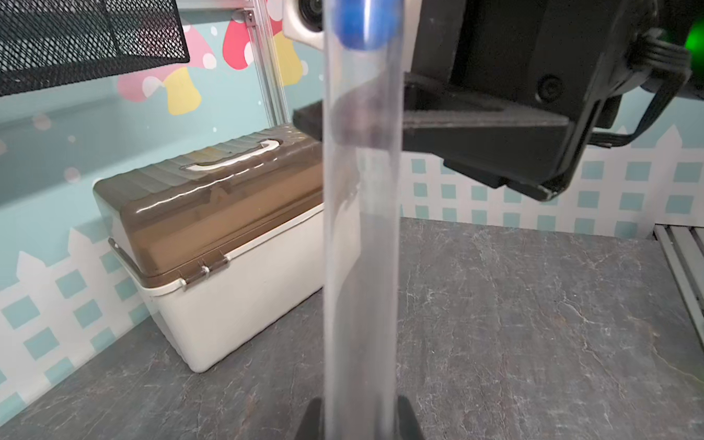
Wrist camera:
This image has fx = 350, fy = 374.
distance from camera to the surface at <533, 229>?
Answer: The depth of the surface at <533, 229> is 26.3 in.
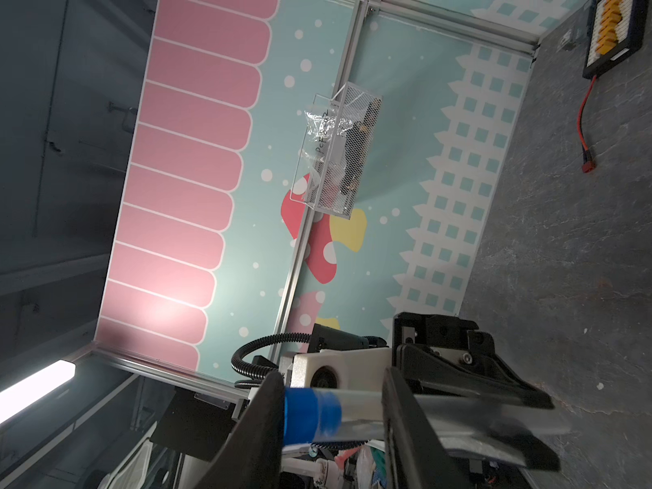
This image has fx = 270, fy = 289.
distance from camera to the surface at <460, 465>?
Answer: The depth of the surface at <460, 465> is 16.1 in.
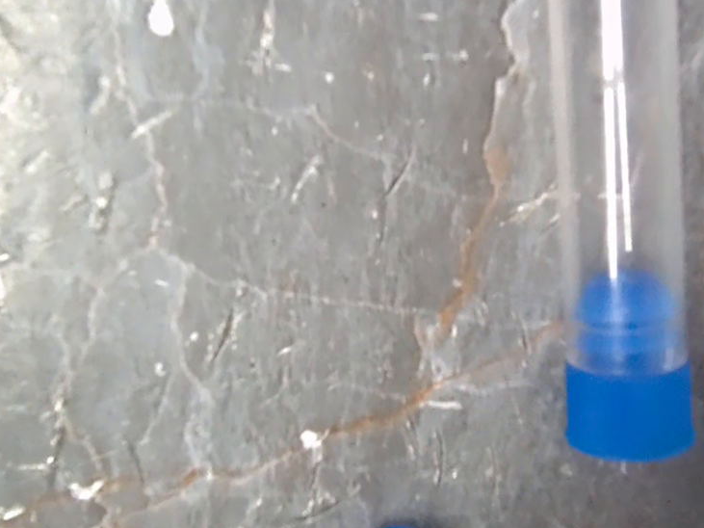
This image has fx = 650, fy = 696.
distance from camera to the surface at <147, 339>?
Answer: The depth of the surface at <147, 339> is 3.7 in.
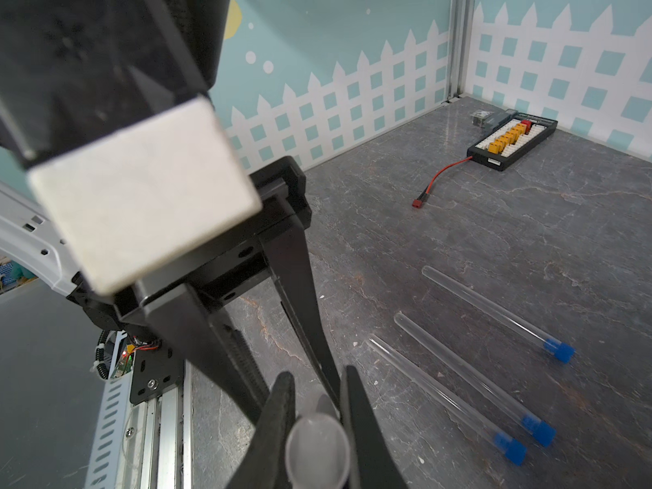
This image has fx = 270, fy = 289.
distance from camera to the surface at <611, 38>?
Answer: The depth of the surface at <611, 38> is 17.4 in.
